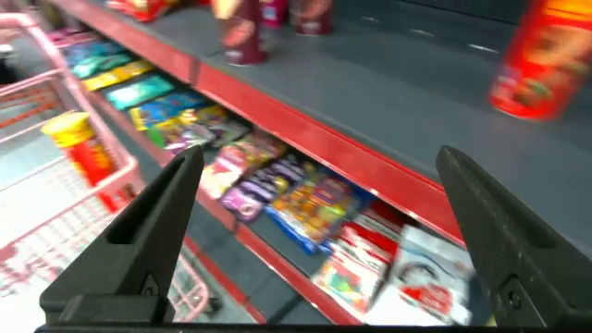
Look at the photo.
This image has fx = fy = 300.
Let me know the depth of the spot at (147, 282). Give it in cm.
8.0cm
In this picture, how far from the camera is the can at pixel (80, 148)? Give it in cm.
52.9cm
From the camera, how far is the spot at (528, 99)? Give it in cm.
31.4cm
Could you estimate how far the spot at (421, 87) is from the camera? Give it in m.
0.382m
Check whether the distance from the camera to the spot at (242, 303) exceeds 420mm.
yes
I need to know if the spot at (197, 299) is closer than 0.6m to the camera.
no
